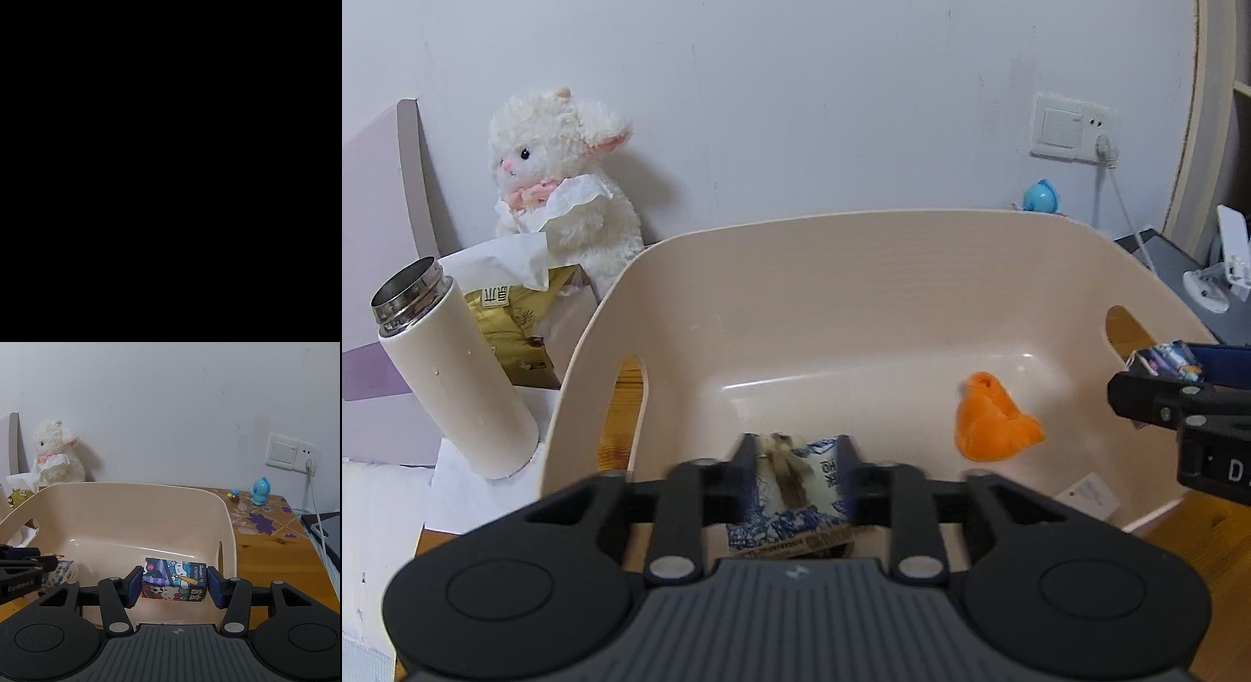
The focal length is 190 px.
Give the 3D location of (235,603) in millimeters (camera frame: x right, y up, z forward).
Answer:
(26, -37, 70)

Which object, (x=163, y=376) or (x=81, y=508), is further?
(x=163, y=376)

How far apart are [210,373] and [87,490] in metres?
0.385

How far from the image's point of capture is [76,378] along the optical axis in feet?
1.311

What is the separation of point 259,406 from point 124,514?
0.412 metres

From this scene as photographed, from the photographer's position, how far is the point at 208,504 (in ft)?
0.848

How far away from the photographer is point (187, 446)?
1.604 feet

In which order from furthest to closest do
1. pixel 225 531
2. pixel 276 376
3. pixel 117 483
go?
1. pixel 276 376
2. pixel 117 483
3. pixel 225 531

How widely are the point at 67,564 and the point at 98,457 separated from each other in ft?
1.294

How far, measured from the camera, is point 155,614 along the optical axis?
22.6 centimetres

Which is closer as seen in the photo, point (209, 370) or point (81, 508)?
point (81, 508)

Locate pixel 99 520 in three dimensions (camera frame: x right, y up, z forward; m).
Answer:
(-0.121, -0.012, 0.317)

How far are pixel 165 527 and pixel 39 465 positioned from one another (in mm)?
390

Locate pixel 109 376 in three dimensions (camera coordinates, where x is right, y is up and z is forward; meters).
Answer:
(-0.160, 0.353, 0.399)

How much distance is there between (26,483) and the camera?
37.5cm

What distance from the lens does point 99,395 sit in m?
0.429

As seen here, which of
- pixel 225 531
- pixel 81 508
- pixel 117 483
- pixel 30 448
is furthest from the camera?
pixel 30 448

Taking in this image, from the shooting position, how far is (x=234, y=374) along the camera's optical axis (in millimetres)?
367

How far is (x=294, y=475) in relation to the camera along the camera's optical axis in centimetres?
48.0

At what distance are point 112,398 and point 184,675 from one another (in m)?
0.544

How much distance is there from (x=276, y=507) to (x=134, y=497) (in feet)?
1.217

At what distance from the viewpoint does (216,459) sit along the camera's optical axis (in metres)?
0.496
